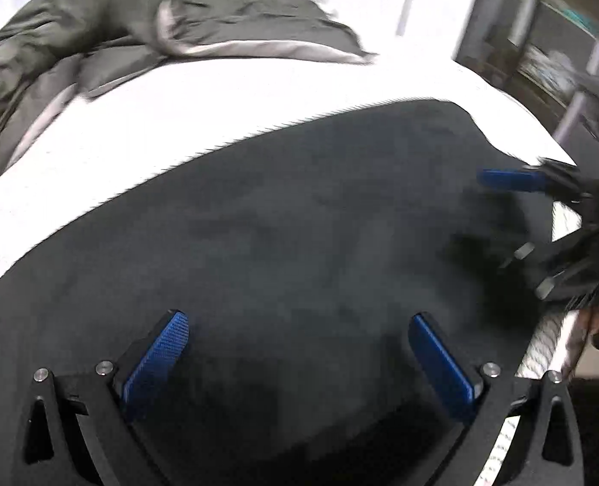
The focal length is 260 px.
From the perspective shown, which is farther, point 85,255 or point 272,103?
point 272,103

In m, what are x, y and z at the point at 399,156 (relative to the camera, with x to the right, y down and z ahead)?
(0.096, -0.082, 0.232)

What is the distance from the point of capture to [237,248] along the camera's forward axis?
0.550ft

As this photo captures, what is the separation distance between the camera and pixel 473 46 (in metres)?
1.199

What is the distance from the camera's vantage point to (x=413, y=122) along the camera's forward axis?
0.271 metres

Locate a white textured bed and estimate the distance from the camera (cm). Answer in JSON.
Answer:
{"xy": [176, 108], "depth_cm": 30.4}

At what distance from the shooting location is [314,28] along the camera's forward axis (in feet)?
1.532

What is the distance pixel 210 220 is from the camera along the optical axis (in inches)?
7.02

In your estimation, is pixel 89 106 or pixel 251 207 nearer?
pixel 251 207

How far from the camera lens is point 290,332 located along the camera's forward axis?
14.0 centimetres

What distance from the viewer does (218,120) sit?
292mm

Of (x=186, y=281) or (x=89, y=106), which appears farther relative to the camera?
(x=89, y=106)

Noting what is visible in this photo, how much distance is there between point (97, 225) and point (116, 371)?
6.38 inches

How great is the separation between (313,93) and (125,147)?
0.274 m

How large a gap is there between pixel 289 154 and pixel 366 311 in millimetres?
144

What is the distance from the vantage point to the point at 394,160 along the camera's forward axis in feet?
0.747

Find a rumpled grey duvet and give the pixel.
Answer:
[133, 31]

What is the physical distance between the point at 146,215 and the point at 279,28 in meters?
0.527

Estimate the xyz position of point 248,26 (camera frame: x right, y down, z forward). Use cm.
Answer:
(-10.8, -46.5, 42.2)
